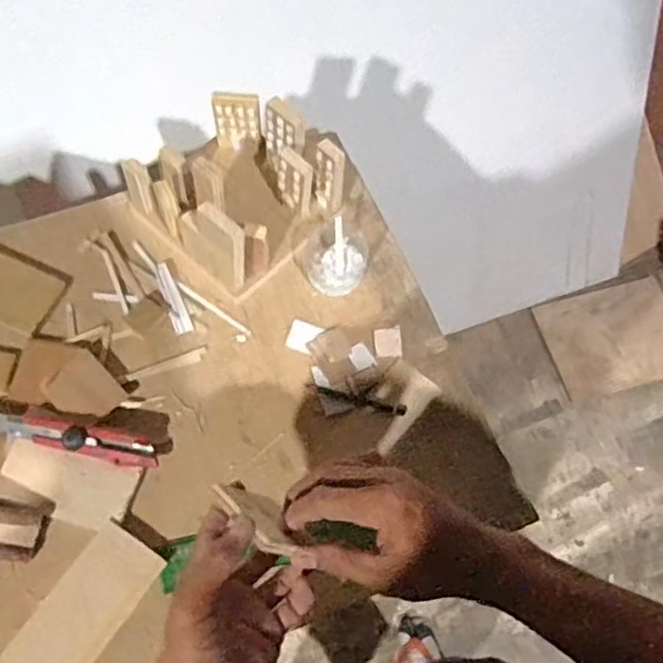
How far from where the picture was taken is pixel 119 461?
0.62 meters

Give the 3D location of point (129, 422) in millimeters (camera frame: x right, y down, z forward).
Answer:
(-205, 93, 656)

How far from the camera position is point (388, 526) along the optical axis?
1.320 ft

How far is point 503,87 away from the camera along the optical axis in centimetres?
134.5

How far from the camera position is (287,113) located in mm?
714

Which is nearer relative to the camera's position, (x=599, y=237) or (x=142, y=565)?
(x=142, y=565)

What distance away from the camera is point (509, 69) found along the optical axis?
132.7 centimetres

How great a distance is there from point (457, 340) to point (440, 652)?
0.71m

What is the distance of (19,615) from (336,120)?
972 millimetres

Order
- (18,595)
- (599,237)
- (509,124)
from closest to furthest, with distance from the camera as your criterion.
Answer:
(18,595) < (509,124) < (599,237)

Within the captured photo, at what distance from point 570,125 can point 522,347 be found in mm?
510

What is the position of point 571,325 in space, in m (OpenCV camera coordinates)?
(0.589, -0.010, 1.645)

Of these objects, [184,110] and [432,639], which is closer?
[184,110]

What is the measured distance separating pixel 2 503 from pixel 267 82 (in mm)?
830

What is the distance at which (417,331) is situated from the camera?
73.7 cm

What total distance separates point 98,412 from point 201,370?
0.11 meters

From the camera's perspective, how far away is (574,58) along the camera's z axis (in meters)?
1.36

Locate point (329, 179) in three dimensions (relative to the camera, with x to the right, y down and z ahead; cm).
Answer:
(-0.3, -16.7, 74.0)

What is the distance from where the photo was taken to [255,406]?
687mm

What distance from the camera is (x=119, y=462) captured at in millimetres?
622

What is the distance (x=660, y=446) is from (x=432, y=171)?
818mm

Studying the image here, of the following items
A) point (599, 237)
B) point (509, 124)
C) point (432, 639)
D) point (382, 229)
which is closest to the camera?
point (382, 229)

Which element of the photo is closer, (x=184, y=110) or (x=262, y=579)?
(x=262, y=579)
